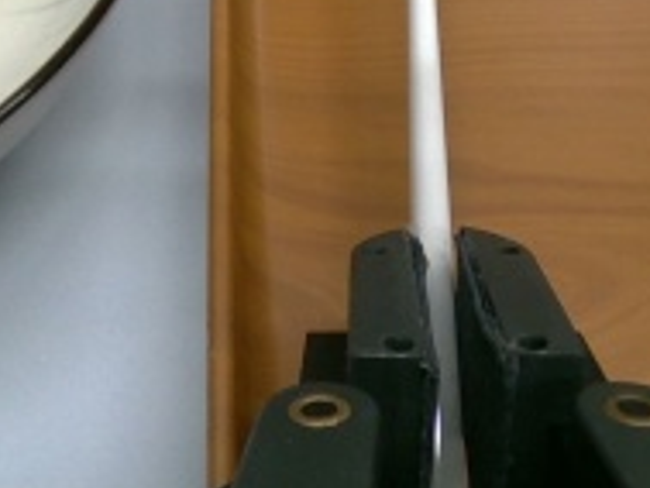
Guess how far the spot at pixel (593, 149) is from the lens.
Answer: 14.3 cm
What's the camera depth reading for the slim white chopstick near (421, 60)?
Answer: 13.7 cm
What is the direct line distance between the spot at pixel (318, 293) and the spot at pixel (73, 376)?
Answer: 3.8 cm
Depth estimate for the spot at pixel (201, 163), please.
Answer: 13.2 cm
